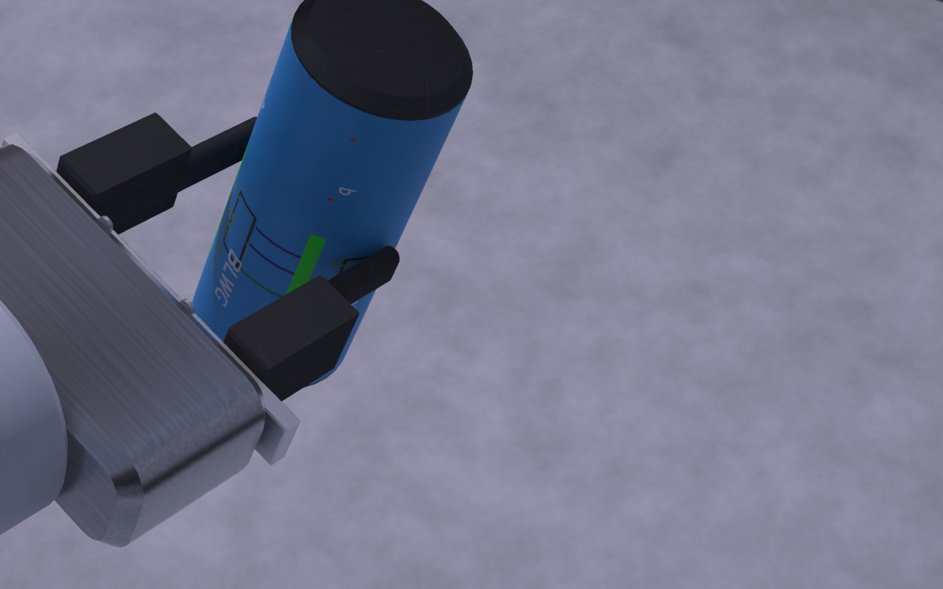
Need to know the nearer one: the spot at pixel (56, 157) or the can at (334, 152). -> the can at (334, 152)
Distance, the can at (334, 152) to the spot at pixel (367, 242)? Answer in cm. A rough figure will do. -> about 4 cm
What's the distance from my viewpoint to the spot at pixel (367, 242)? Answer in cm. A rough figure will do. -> about 55 cm
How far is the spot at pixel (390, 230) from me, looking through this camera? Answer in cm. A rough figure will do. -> about 55 cm
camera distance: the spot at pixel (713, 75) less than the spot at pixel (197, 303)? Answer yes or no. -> no
